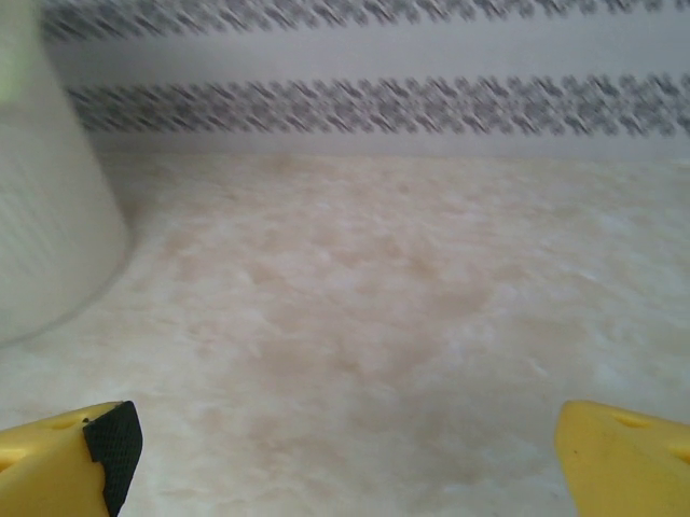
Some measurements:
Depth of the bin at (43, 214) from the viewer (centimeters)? Approximately 36.2 cm
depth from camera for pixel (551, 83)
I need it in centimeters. Approximately 48.6 cm
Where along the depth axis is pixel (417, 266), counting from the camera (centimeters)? Approximately 42.5 cm
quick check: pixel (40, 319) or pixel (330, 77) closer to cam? Pixel (40, 319)
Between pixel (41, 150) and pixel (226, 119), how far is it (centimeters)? Approximately 29.5 cm
